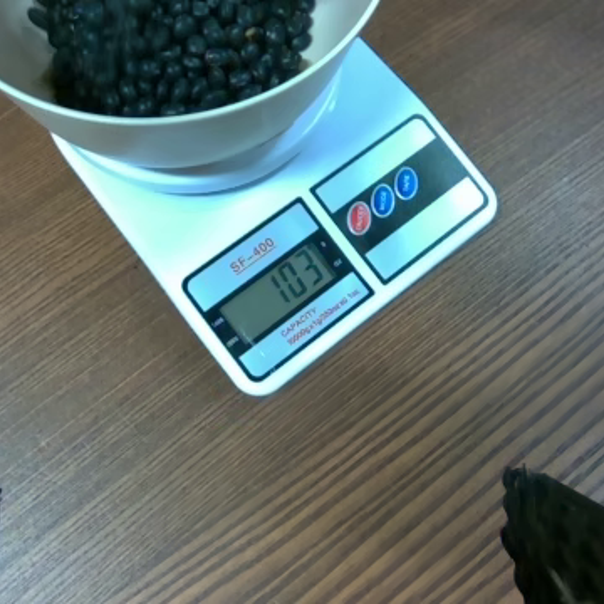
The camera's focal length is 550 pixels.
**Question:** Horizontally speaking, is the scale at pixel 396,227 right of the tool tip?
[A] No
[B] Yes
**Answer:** [B]

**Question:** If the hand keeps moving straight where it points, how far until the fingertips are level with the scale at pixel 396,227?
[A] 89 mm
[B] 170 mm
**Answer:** [B]

